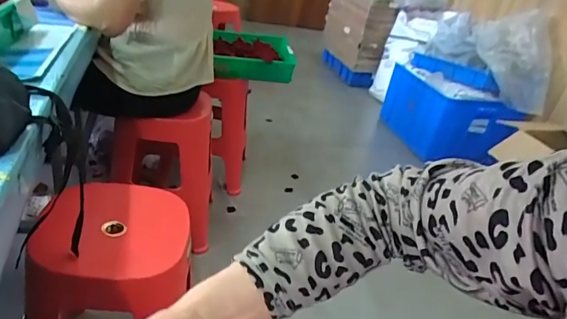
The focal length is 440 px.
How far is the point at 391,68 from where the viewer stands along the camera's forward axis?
8.995 ft

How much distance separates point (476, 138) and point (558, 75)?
0.40 meters

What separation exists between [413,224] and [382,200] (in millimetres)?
34

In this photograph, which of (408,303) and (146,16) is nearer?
(146,16)

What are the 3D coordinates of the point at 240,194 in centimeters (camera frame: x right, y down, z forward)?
(-18.5, 15.1, 183.9)

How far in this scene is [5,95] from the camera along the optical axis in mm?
522

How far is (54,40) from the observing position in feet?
3.13

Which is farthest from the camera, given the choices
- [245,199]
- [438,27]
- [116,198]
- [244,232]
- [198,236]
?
[438,27]

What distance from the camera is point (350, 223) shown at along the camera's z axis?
36.3cm

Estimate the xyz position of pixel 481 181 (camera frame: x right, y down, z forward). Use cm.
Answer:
(12.9, 1.5, 30.5)

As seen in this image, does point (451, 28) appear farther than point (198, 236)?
Yes

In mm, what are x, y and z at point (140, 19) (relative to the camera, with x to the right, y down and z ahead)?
(-379, -366, 1144)

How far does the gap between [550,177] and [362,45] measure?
2.67m

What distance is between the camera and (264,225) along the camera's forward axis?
1.78 meters

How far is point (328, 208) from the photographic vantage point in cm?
36.7

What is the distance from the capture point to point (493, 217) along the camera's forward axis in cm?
28.0

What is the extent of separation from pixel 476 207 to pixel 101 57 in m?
1.14

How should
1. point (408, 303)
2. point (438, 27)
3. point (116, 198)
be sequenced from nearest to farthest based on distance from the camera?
point (116, 198)
point (408, 303)
point (438, 27)

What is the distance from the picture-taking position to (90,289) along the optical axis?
2.268 feet

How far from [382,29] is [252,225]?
1.55m

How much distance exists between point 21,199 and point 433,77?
7.206 feet

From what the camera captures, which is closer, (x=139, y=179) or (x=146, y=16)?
(x=146, y=16)

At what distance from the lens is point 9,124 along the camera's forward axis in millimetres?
496
